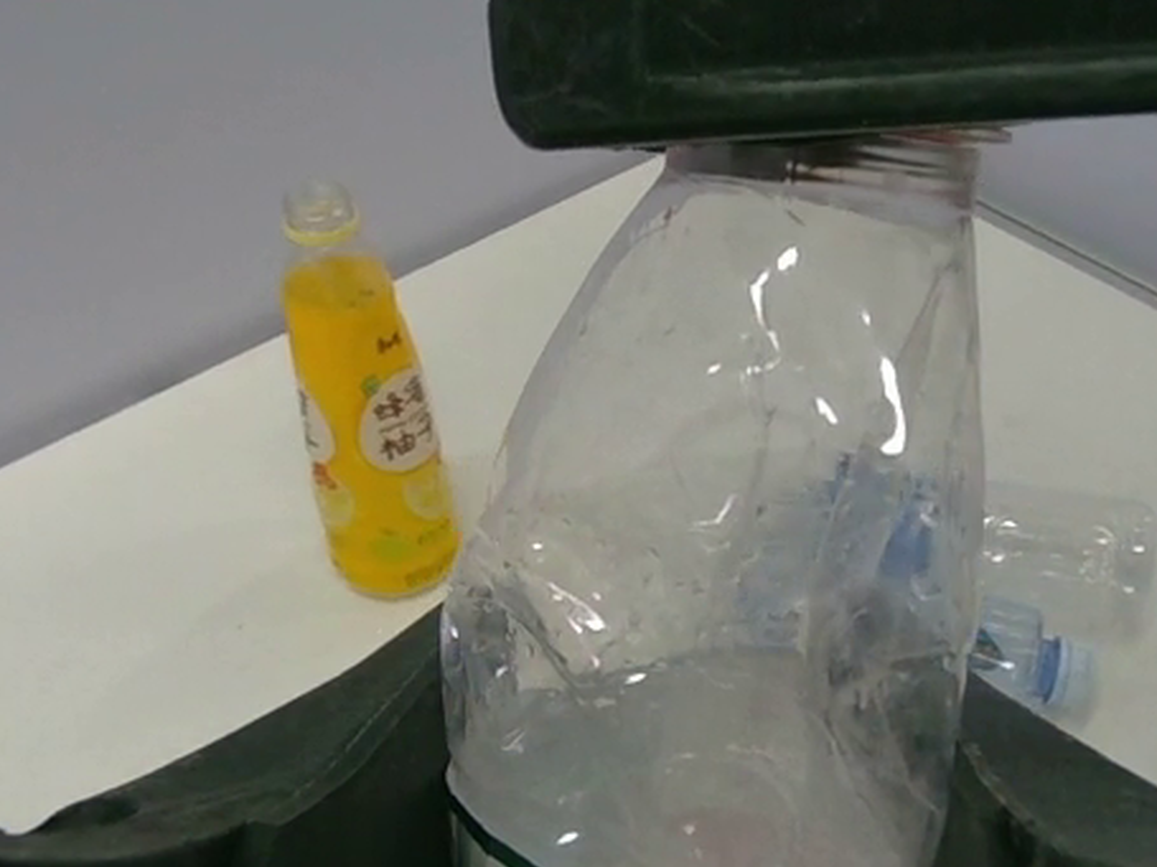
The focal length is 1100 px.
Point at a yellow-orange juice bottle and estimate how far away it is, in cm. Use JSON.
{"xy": [380, 476], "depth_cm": 52.0}
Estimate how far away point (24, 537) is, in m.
0.597
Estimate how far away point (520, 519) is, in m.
0.095
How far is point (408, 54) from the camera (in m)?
0.689
